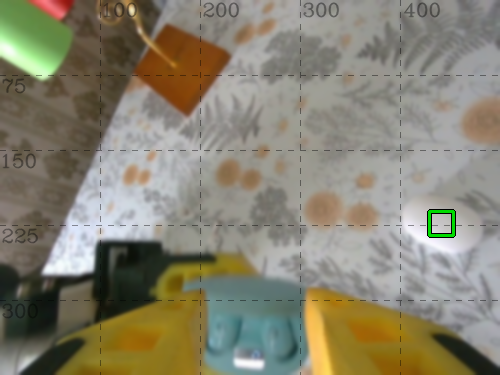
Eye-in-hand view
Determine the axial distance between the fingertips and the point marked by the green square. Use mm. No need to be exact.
140 mm
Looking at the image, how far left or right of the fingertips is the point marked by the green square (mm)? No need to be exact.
right by 154 mm
